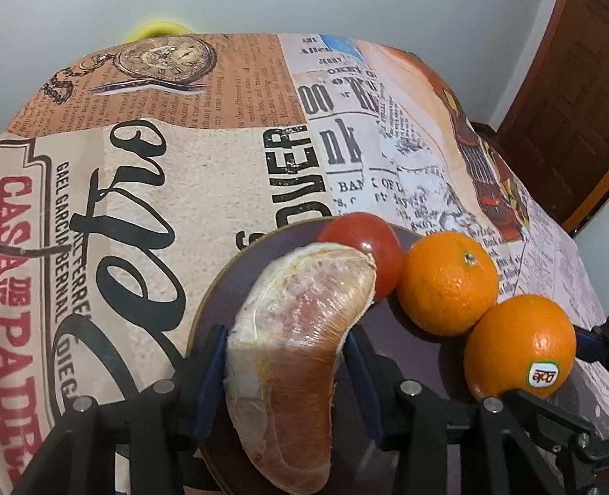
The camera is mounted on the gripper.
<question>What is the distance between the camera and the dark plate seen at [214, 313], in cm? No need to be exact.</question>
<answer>About 12 cm.</answer>
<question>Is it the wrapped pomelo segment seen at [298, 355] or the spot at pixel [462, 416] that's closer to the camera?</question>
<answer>That's the spot at pixel [462, 416].</answer>
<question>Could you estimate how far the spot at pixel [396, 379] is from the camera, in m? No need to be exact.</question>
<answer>The camera is 0.08 m from the spot at pixel [396, 379].</answer>
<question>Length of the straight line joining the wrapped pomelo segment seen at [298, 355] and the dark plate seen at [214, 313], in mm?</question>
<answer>Somewhere around 48 mm.</answer>
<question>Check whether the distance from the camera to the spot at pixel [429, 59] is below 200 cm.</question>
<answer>yes</answer>
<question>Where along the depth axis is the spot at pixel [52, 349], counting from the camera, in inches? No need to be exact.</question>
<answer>Maybe 4 in.</answer>
